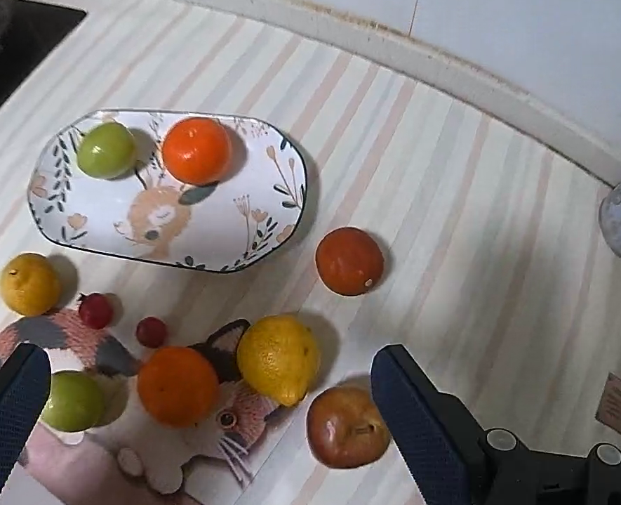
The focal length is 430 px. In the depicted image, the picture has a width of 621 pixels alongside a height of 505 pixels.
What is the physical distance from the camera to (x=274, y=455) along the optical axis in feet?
1.079

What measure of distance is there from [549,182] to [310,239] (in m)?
0.281

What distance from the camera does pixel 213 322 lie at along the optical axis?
0.365 m

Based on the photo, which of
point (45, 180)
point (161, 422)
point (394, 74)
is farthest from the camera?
point (394, 74)

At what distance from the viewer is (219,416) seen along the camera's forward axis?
337 millimetres

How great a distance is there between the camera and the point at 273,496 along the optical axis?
0.316 meters

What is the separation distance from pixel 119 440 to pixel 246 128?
0.313 meters

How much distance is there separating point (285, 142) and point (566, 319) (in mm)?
331

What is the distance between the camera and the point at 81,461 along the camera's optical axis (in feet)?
1.024

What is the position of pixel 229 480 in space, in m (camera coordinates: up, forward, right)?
(-0.189, 0.319, -0.057)

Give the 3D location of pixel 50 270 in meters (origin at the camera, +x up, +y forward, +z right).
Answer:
(-0.018, 0.339, -0.231)

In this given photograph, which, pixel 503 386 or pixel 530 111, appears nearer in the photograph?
pixel 503 386

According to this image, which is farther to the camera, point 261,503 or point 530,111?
point 530,111

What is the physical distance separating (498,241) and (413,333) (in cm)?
12.9

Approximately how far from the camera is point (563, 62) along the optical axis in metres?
0.355

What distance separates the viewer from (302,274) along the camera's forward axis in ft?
1.259

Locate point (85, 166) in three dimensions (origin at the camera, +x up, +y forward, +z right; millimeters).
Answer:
(81, 365, -211)

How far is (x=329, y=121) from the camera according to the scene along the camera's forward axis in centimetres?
44.3

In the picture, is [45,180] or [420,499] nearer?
[420,499]

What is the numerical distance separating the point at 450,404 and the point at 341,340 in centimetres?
27.7

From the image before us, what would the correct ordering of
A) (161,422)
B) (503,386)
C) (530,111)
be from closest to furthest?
(161,422) → (503,386) → (530,111)

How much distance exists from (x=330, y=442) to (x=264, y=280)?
0.508ft

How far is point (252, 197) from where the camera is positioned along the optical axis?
15.70 inches
